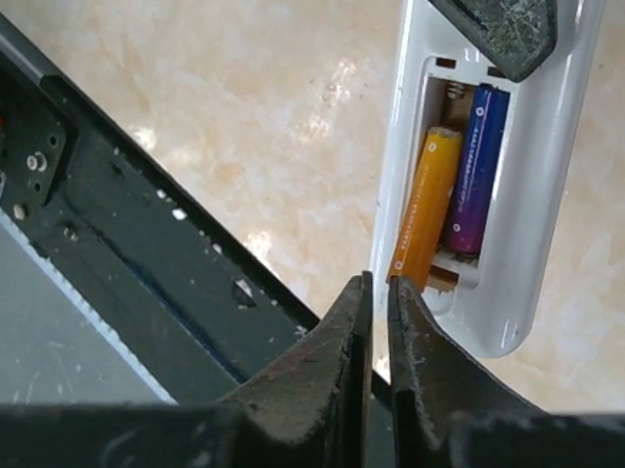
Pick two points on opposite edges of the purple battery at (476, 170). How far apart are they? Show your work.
Real size ≈ 4.2 cm
Endpoints: (460, 252), (494, 89)
Apparent size = √((494 − 460)² + (252 − 89)²) = 167 px
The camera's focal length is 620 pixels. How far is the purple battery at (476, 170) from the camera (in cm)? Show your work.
Distance from the camera = focal length × real size / apparent size = 620 × 4.2 / 167 = 15.6 cm
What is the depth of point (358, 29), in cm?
30.5
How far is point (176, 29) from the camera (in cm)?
35.8
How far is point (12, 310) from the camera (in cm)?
47.8
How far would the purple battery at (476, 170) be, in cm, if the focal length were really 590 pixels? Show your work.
Distance from the camera = focal length × real size / apparent size = 590 × 4.2 / 167 = 14.8 cm
